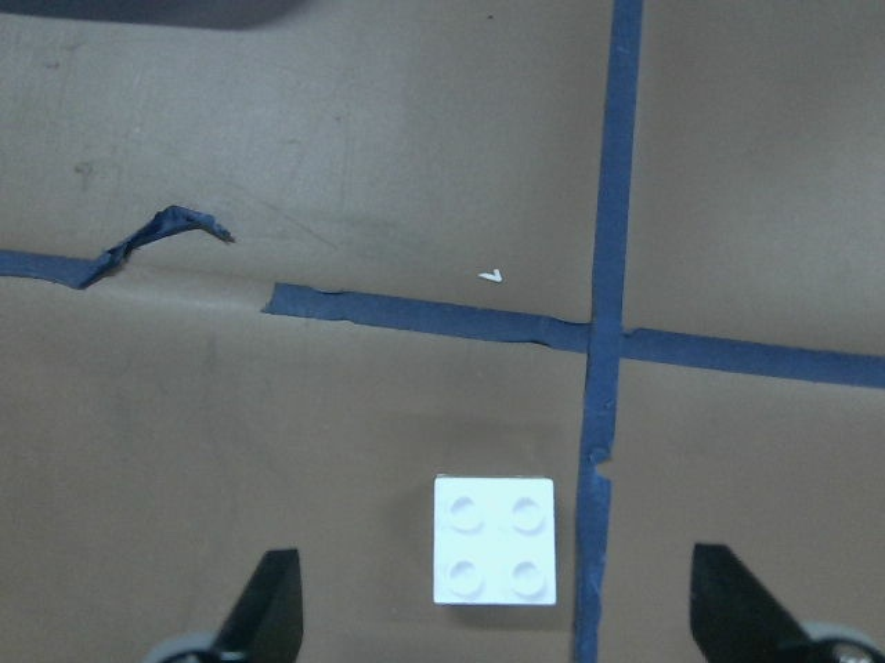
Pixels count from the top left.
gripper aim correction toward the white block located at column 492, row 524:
Right 0.1 centimeters and up 0.7 centimeters
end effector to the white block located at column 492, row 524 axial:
0.8 centimeters
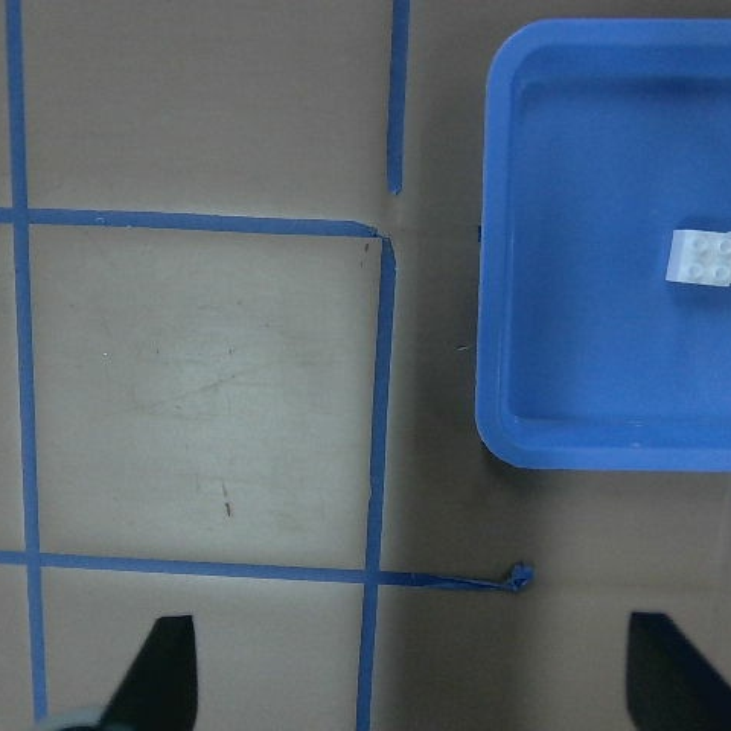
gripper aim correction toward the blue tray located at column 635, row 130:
Right 15.6 centimeters and up 17.2 centimeters
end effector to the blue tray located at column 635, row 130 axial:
29.9 centimeters
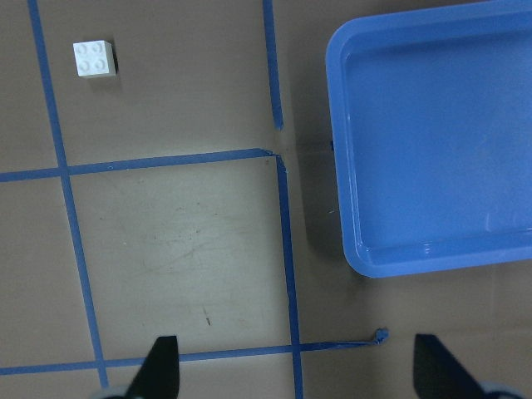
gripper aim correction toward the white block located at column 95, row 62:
Left 18.8 centimeters and up 17.0 centimeters
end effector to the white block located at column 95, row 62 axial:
24.5 centimeters
